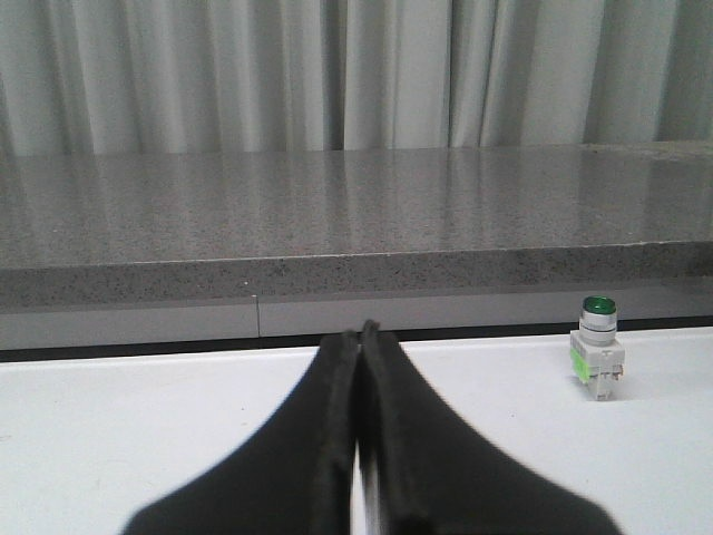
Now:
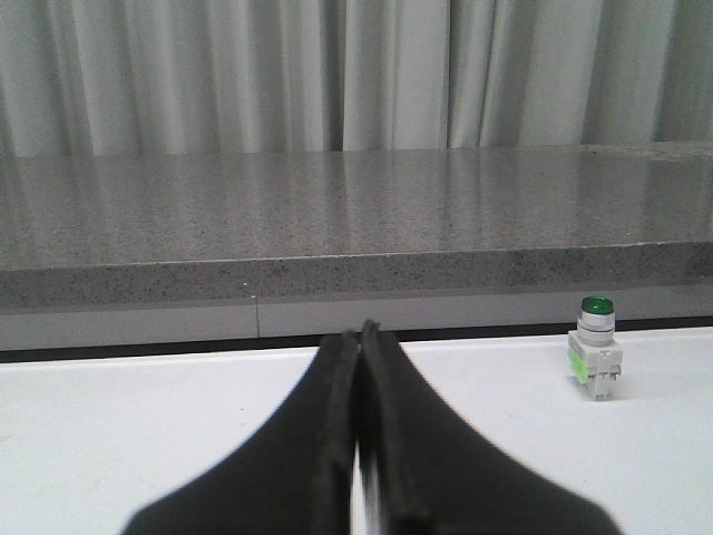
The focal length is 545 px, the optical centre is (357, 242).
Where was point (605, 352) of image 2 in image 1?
[607, 352]
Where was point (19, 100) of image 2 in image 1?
[20, 100]
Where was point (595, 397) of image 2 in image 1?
[597, 397]
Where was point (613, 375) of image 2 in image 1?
[615, 374]
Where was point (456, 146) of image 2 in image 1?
[457, 145]
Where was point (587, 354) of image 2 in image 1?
[589, 354]
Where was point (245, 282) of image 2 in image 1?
[246, 281]
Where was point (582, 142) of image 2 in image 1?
[583, 141]
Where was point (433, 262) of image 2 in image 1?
[435, 261]
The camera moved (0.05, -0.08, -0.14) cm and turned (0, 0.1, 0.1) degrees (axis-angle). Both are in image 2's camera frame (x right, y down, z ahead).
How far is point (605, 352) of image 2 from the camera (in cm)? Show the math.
In image 1: (607, 352)
Lens distortion: small
Corrected for the turn = (607, 352) rotated by (0, -0.1, -0.1) degrees = (606, 351)
Disparity in x = 606 - 605 = 1 px, too small to triangulate
Depth by eye ~ 43.4 cm
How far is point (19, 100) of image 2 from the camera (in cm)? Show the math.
In image 1: (20, 100)
Lens distortion: small
Corrected for the turn = (20, 100) rotated by (0, -0.1, -0.1) degrees = (18, 100)
Disparity in x = 18 - 19 = -1 px, too small to triangulate
Depth by eye ~ 105.0 cm
